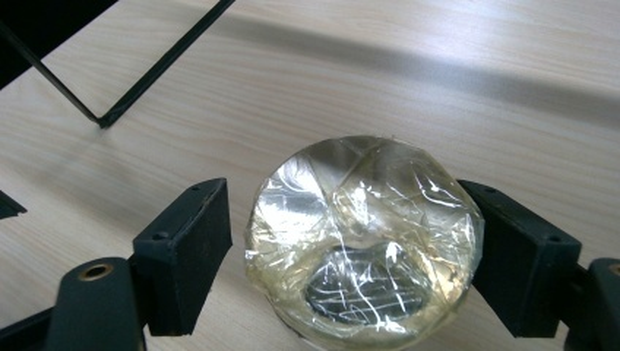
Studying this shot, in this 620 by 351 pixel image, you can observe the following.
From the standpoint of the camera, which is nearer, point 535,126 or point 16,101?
point 535,126

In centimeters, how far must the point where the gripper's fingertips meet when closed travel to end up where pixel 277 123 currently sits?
13.8

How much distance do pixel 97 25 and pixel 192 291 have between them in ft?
1.219

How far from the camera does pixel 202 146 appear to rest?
23.3 cm

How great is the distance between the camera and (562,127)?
21.4 centimetres

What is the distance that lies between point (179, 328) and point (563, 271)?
8.3cm

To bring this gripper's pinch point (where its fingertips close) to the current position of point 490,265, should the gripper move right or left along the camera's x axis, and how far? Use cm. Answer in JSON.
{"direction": "right", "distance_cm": 3.6}

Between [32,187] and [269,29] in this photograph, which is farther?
[269,29]

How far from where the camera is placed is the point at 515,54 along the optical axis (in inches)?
10.01

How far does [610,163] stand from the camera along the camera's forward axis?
19.7 centimetres

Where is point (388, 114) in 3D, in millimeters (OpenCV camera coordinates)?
(58, -45, 233)

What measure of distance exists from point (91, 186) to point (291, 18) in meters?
0.227

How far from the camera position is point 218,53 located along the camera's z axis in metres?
0.288

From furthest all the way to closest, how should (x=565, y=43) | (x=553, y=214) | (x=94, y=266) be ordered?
(x=565, y=43), (x=553, y=214), (x=94, y=266)

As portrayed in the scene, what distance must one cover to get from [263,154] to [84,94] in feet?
0.594

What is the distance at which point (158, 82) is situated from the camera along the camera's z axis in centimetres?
27.5

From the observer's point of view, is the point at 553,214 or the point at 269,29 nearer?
the point at 553,214

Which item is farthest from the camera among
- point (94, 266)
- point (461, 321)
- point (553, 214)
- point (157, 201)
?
point (157, 201)

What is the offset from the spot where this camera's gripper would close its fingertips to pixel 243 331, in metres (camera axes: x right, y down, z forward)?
(-0.043, 0.075, 0.054)

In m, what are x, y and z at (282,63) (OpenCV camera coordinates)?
(-0.023, -0.096, 0.273)

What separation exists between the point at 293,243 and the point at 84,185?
0.730 ft

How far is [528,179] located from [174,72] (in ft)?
0.933

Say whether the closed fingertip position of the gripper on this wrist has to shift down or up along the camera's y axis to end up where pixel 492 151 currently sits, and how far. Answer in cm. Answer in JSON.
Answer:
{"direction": "up", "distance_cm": 2.3}

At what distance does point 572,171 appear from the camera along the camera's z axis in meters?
0.197

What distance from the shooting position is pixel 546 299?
0.223 feet

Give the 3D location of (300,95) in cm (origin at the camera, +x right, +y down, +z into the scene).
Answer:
(-0.7, -6.3, 25.1)

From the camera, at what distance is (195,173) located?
0.726 ft
